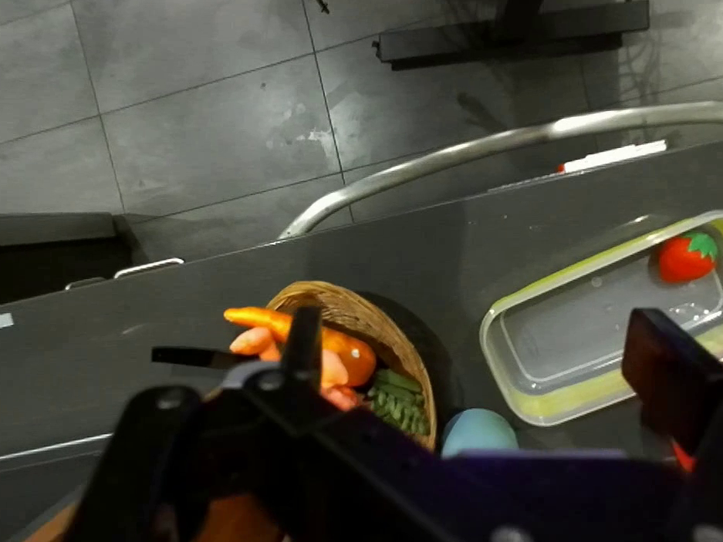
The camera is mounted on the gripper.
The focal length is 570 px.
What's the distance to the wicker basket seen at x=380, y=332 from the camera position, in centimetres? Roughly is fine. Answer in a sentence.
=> In this image, the depth of the wicker basket seen at x=380, y=332 is roughly 50 cm.
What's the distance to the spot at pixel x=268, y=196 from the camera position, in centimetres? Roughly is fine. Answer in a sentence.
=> In this image, the depth of the spot at pixel x=268, y=196 is roughly 134 cm.
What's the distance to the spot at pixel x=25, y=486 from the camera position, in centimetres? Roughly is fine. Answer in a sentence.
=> In this image, the depth of the spot at pixel x=25, y=486 is roughly 65 cm.
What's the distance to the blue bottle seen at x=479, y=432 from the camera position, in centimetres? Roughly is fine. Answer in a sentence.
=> In this image, the depth of the blue bottle seen at x=479, y=432 is roughly 49 cm.
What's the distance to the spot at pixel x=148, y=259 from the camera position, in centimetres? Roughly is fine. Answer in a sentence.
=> In this image, the depth of the spot at pixel x=148, y=259 is roughly 140 cm.
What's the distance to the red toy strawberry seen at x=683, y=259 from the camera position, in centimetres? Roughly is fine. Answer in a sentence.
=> In this image, the depth of the red toy strawberry seen at x=683, y=259 is roughly 48 cm.
